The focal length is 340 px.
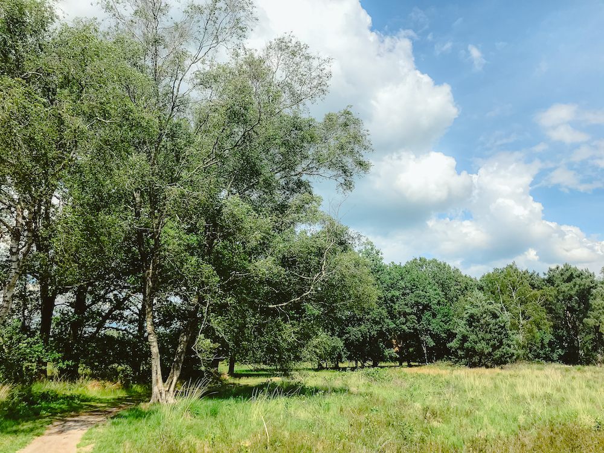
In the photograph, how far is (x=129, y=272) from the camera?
15.1m

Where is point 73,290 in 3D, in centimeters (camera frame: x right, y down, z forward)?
(-1147, 323, 1681)

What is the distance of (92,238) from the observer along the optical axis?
36.1ft

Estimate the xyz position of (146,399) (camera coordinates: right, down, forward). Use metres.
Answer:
(-6.54, 7.27, 14.09)

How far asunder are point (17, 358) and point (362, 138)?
1830 cm

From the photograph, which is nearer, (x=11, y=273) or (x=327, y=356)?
(x=11, y=273)

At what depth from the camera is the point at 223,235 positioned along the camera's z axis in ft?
45.0

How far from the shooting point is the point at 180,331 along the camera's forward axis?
17.9 metres

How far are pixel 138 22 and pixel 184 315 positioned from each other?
44.2 feet

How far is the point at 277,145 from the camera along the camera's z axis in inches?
672

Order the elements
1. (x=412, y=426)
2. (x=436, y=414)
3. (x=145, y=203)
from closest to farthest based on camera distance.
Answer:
(x=412, y=426), (x=436, y=414), (x=145, y=203)

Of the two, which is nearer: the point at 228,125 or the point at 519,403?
the point at 519,403

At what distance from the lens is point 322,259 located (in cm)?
1492

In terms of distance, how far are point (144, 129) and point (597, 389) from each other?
20.8m

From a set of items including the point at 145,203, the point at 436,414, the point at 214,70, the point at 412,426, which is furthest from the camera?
the point at 214,70

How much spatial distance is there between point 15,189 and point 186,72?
25.3 feet

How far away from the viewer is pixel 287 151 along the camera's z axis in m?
17.8

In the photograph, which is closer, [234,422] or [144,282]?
[234,422]

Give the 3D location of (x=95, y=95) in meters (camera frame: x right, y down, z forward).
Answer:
(-7.36, -4.65, 11.93)

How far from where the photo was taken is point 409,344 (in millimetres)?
43281

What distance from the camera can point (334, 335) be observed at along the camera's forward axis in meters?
37.9

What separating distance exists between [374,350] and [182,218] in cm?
3240

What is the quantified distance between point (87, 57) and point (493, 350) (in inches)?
1312
